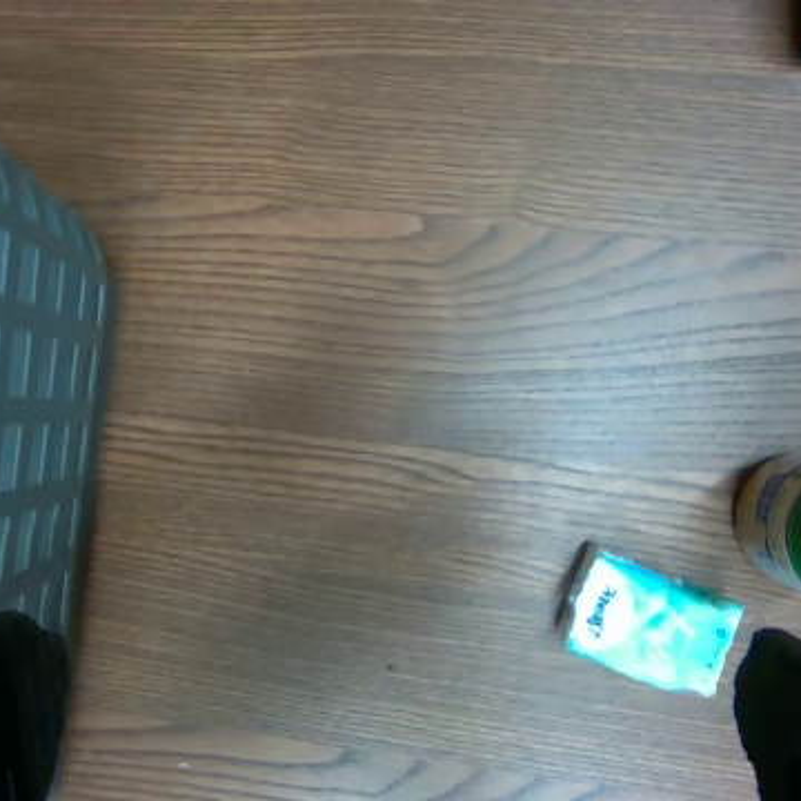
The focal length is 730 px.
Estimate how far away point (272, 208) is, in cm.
39.2
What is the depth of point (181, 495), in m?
0.392
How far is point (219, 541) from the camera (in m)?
0.390
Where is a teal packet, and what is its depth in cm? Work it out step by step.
Position in the image: (646, 624)
Edge pixels: (569, 592), (723, 657)
Size in pixels = √((723 − 569)² + (657 − 592)²) = 167 px
Actual size ≈ 7.6 cm
Distance from the camera = focal length × actual size / size in pixels = 730 × 7.6 / 167 = 33.2 cm
